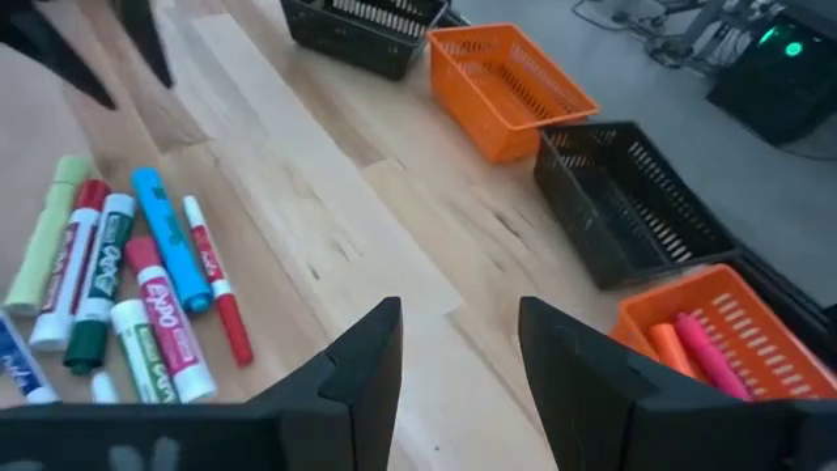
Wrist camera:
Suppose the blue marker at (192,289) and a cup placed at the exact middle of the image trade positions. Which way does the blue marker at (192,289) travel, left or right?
right
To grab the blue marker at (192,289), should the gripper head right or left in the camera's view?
left
